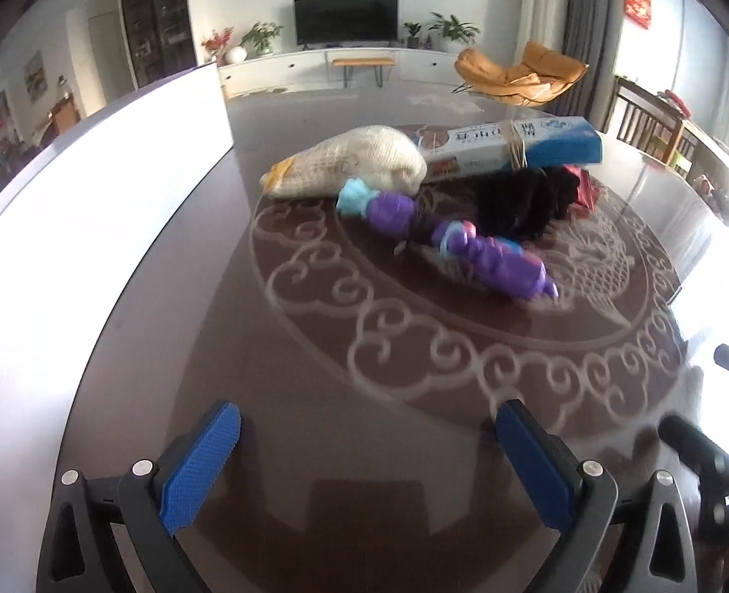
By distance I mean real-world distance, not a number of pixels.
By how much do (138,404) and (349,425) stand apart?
3.81 inches

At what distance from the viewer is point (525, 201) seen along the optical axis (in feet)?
0.481

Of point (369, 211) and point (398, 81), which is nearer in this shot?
point (369, 211)

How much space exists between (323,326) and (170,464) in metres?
0.082

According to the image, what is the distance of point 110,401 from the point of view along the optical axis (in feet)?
0.337

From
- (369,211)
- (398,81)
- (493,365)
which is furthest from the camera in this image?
(398,81)

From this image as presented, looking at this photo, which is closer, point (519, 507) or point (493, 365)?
point (519, 507)

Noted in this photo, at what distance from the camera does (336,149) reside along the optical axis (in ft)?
0.552

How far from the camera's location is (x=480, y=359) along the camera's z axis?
117 mm

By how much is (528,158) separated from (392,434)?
0.173 meters

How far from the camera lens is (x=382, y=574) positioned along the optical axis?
0.222ft

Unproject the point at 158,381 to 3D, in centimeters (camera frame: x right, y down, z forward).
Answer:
(-9.4, 3.7, 11.1)

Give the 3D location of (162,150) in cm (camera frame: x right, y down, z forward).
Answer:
(-15.7, -11.6, 18.0)

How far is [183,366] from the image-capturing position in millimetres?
116

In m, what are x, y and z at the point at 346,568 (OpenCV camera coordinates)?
(-0.006, 0.087, 0.069)

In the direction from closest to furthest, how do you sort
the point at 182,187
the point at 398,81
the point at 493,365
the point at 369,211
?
the point at 493,365, the point at 369,211, the point at 182,187, the point at 398,81

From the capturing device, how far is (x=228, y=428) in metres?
0.091

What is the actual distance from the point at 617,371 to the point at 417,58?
275.3cm

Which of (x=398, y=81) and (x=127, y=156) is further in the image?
(x=398, y=81)

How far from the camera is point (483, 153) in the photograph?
0.546 feet

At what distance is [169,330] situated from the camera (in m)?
0.129

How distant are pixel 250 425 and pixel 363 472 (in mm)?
45

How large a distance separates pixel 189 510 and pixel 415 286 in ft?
0.416
